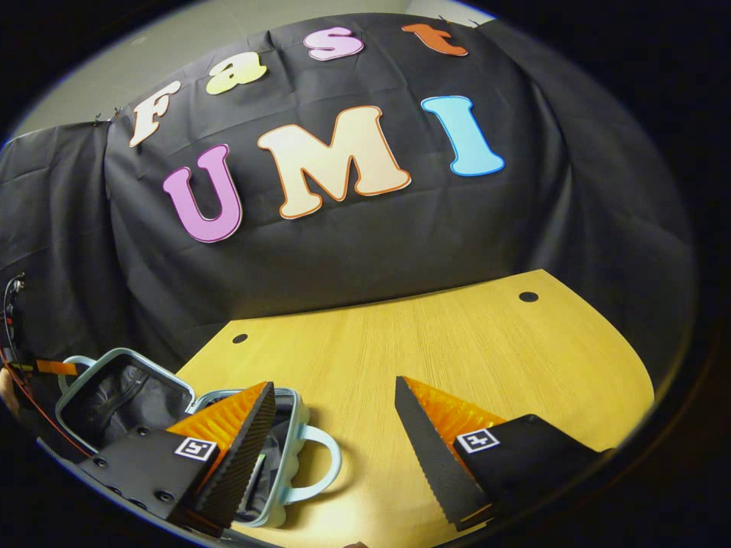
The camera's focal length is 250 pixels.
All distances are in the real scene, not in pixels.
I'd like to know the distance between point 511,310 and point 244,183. Around 83.5 cm
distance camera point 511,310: Around 56.2 cm
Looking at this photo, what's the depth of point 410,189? Around 61.6 cm
